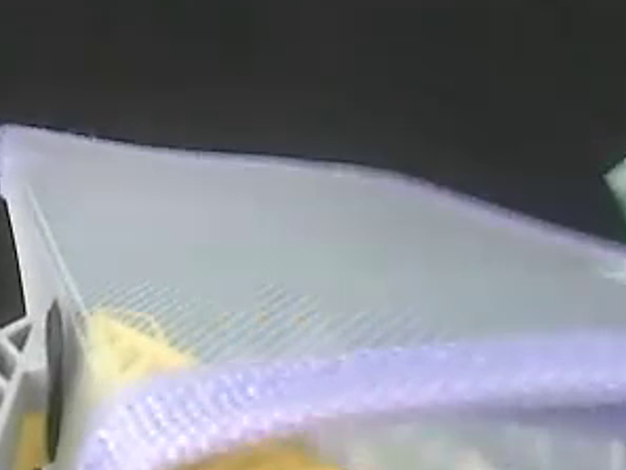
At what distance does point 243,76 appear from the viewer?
341 millimetres

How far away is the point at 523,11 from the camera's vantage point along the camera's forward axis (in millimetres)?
377

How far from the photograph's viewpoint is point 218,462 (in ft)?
0.335

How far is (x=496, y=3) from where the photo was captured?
0.376 m

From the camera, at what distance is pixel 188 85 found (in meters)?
0.335

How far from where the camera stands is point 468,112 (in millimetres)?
359

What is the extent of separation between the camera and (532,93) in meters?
0.368

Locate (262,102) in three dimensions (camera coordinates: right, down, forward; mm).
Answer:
(-18, -47, 340)

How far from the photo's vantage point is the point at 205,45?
34.1 centimetres

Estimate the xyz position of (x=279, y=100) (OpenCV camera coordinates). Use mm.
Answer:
(-12, -48, 342)

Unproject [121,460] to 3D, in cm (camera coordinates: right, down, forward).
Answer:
(-2.0, 2.3, 9.9)

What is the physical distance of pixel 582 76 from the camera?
0.375m
